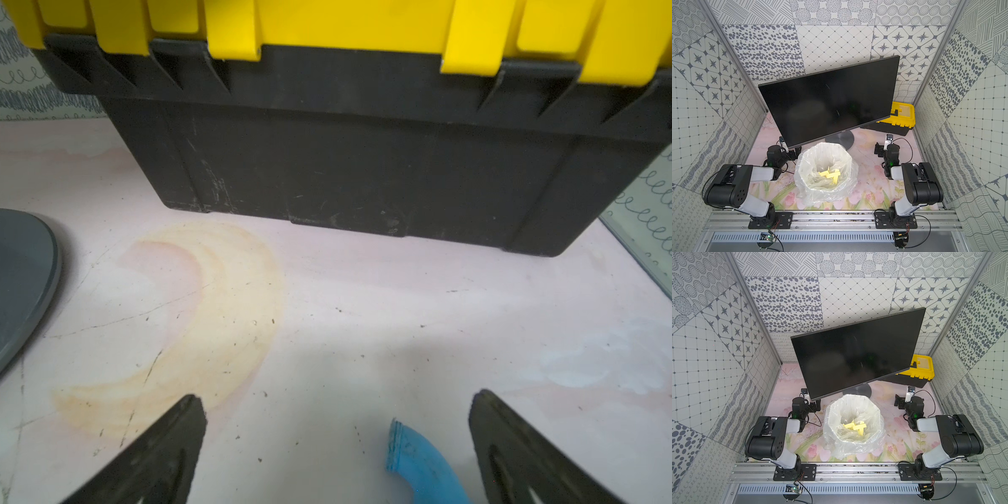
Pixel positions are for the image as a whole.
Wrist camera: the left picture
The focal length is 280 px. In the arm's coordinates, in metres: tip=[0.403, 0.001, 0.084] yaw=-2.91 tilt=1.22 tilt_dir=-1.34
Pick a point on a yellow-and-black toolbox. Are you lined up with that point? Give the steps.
Yellow-and-black toolbox: at (349, 153)
Where the gripper would land if lowered straight down: (334, 452)
Gap right in the picture ~ 0.008 m
Gap up in the picture ~ 0.133 m
Picture right, in the arm's axes = (cos(yaw), sin(yaw)) = (cos(-2.91), sin(-2.91)) = (-0.973, -0.230)
Picture up, in the arm's axes = (-sin(yaw), cos(yaw)) = (0.230, -0.973)
Move = gap right * picture right + gap up * picture up = 0.008 * (-0.973, -0.230) + 0.133 * (0.230, -0.973) = (0.023, -0.131) m
New position = tip + move = (0.403, 0.001) + (0.023, -0.131) = (0.426, -0.130) m
Length of the move = sqrt(0.023**2 + (-0.131)**2) = 0.133 m
Lined up (within 0.02 m)? 0.133 >= 0.02, so no
